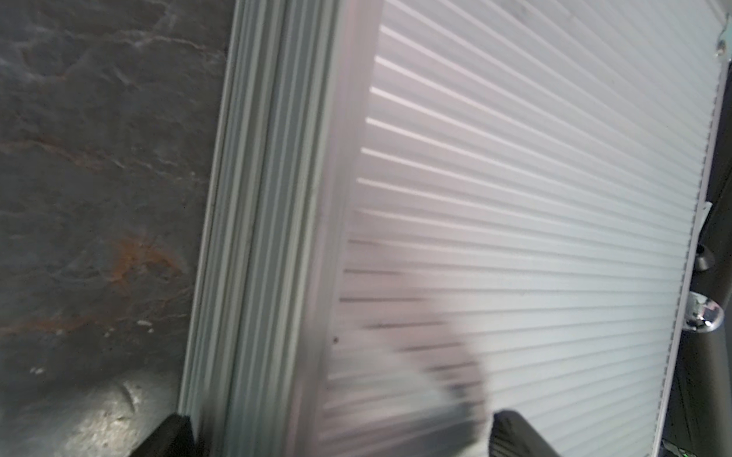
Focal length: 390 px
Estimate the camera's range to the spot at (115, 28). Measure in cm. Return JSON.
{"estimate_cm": 9.3}
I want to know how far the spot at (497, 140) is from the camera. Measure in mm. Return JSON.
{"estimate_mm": 100}
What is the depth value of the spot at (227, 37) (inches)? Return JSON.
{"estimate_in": 4.3}
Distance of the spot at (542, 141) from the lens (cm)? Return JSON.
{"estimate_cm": 11.1}
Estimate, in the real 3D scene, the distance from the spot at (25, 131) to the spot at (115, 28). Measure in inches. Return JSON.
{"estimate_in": 1.2}
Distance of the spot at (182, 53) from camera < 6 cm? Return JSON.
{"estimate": false}
